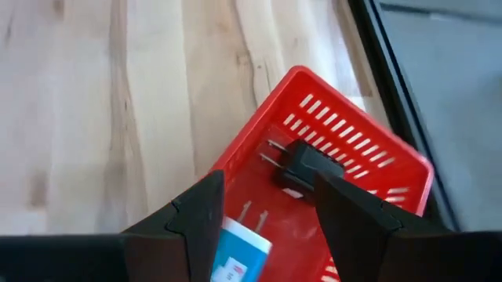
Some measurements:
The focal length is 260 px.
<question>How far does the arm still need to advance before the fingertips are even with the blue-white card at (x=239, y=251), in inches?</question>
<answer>roughly 0.6 in</answer>
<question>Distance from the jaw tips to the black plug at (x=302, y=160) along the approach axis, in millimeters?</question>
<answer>roughly 72 mm</answer>
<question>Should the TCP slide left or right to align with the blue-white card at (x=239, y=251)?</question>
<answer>left</answer>
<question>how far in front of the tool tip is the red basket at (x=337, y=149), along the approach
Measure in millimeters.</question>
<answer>roughly 82 mm</answer>
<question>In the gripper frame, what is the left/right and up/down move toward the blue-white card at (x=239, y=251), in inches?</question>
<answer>left 0.6 in and down 2.1 in</answer>
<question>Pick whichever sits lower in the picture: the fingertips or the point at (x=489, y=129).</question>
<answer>the fingertips</answer>
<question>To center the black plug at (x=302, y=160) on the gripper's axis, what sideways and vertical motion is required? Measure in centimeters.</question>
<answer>right 2.7 cm and down 2.2 cm</answer>
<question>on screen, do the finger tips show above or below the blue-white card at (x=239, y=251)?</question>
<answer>above</answer>
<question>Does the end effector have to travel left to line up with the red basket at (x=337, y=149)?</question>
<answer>no</answer>
